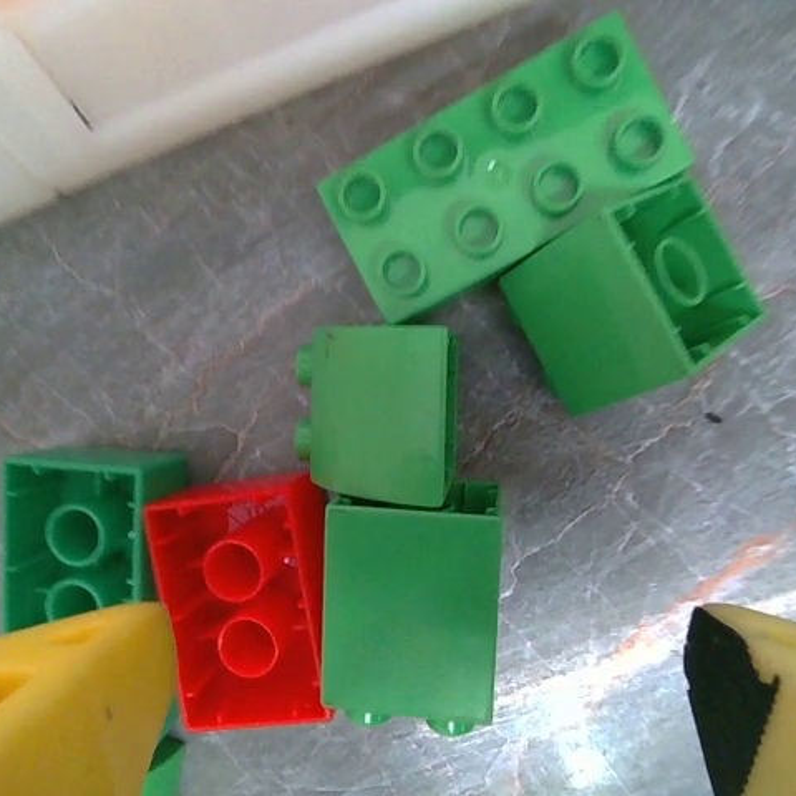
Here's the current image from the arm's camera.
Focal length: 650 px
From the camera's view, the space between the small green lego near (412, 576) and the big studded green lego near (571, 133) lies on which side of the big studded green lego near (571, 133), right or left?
left

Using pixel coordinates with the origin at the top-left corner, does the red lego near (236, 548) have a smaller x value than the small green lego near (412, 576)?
yes

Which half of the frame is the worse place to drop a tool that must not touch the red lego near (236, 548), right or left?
left

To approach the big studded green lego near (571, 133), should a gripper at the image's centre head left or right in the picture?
right

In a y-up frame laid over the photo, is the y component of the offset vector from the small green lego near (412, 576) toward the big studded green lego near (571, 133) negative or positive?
positive

